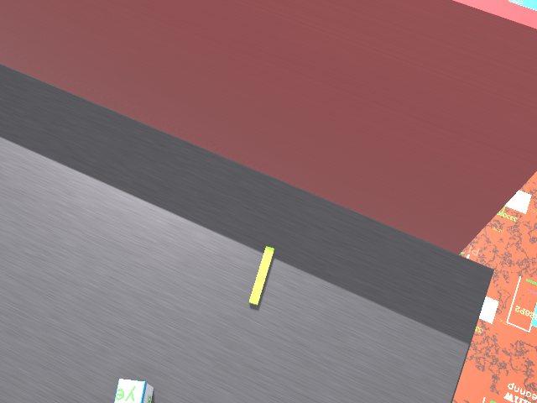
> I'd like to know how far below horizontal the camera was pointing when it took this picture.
Approx. 66°.
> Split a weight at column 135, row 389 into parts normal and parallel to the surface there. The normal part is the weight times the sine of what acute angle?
Approx. 90°.
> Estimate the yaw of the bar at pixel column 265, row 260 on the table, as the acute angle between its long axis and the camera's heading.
Approx. 15°.
